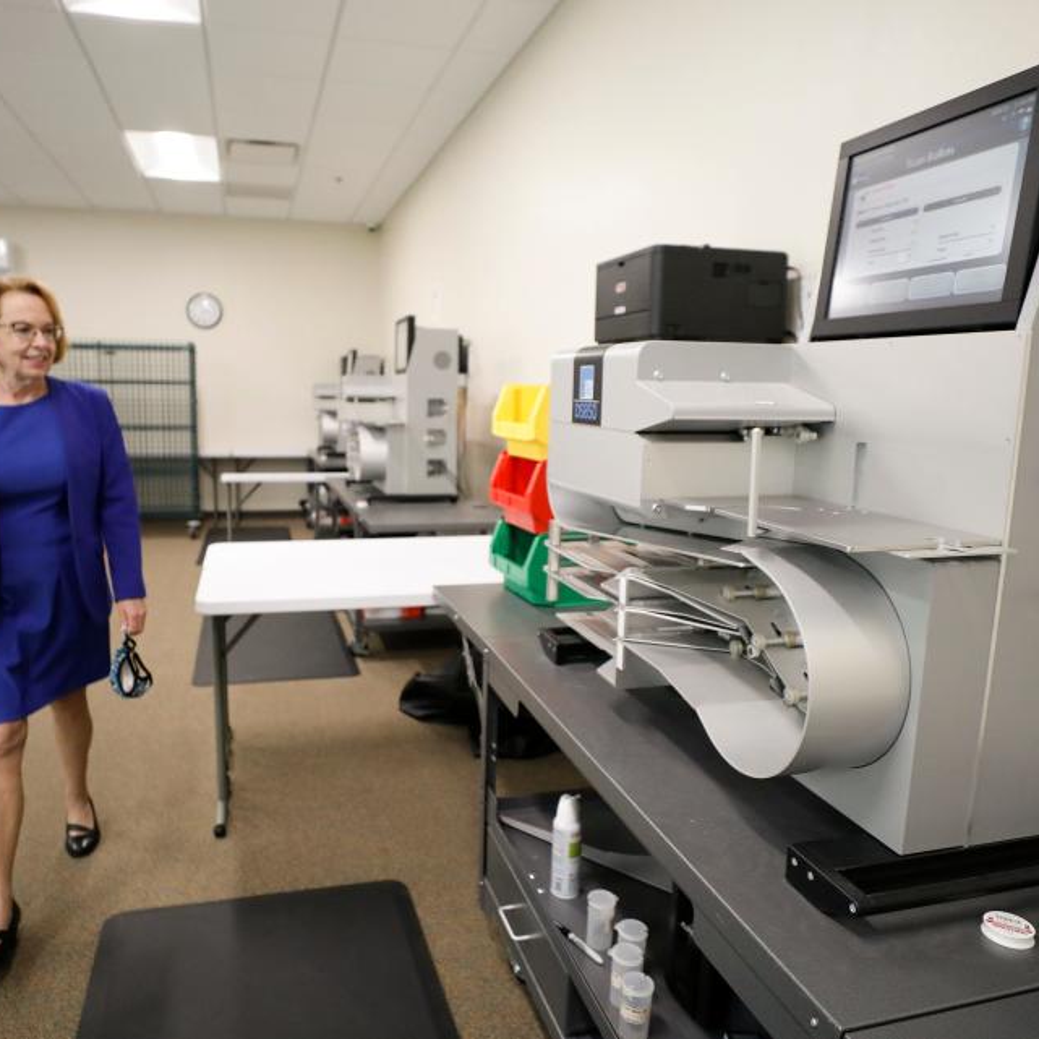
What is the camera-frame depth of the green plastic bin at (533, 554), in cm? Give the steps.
Edges: (501, 519), (579, 609)
Real size parallel to the image plane ≈ 32.6 cm
Size in pixels = sqrt((579 - 501)^2 + (609 - 519)^2) = 119 px
Focal length ≈ 860 px
Distance = focal length * real size / size in pixels = 860 * 32.6 / 119 = 235.6 cm
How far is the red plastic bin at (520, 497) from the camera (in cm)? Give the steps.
Edges: (521, 456), (522, 530)
Real size parallel to the image plane ≈ 20.9 cm
Size in pixels = sqrt((522 - 521)^2 + (530 - 456)^2) = 74 px
Distance = focal length * real size / size in pixels = 860 * 20.9 / 74 = 242.9 cm
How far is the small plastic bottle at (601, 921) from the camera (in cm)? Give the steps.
Edges: (607, 890), (599, 955)
Real size parallel to the image plane ≈ 12.0 cm
Size in pixels = sqrt((607 - 599)^2 + (955 - 890)^2) = 65 px
Distance = focal length * real size / size in pixels = 860 * 12.0 / 65 = 158.8 cm
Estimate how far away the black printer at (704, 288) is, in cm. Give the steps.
Edges: (595, 294), (789, 293)
Real size parallel to the image plane ≈ 39.6 cm
Size in pixels = sqrt((789 - 595)^2 + (294 - 293)^2) = 194 px
Distance = focal length * real size / size in pixels = 860 * 39.6 / 194 = 175.5 cm
